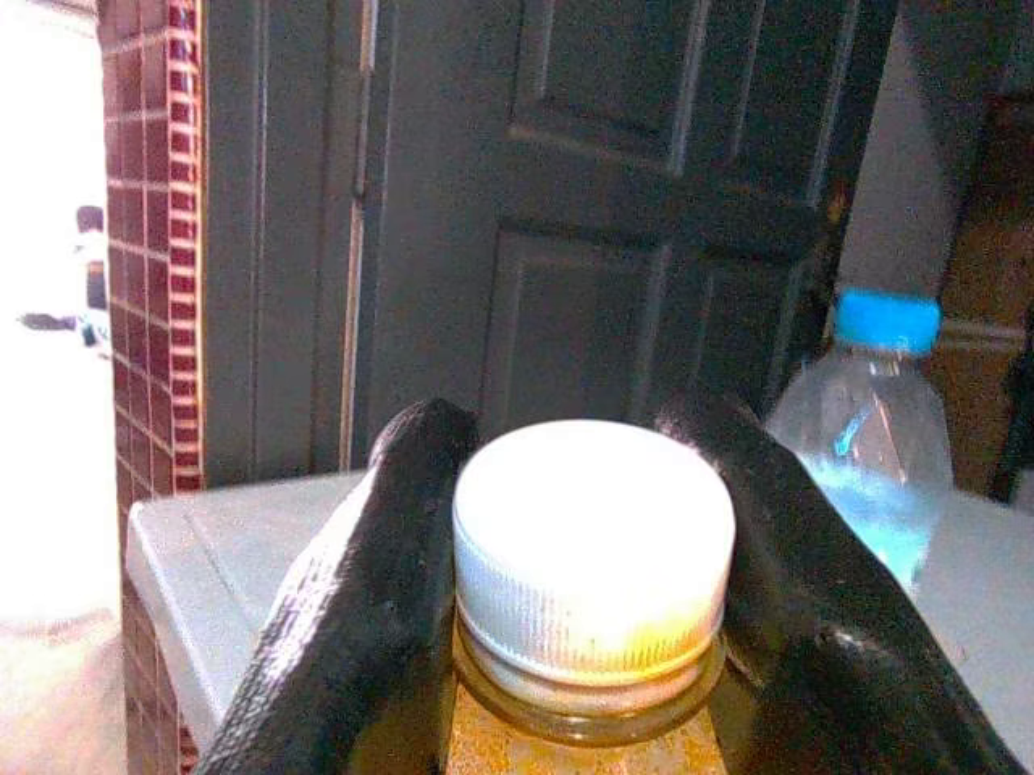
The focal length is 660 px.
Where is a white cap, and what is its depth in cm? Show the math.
Pixel: (593, 523)
Edges: (456, 554), (731, 554)
Span in the image = 731 − 456 = 275 px
Actual span ≈ 2.6 cm
Depth = focal length × actual span ÷ span in the image = 660 × 2.6 ÷ 275 = 6.2 cm
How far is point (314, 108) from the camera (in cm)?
48.7
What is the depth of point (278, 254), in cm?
49.9
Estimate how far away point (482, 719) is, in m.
0.066
